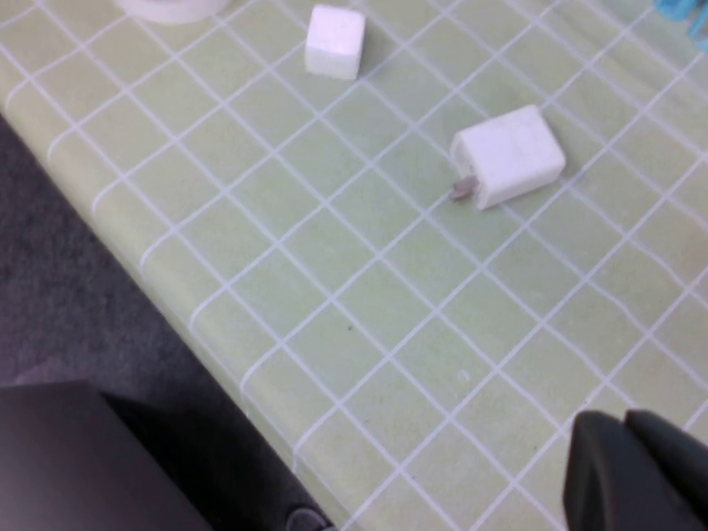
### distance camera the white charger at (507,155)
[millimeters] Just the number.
392

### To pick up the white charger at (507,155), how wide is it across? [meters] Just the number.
0.058

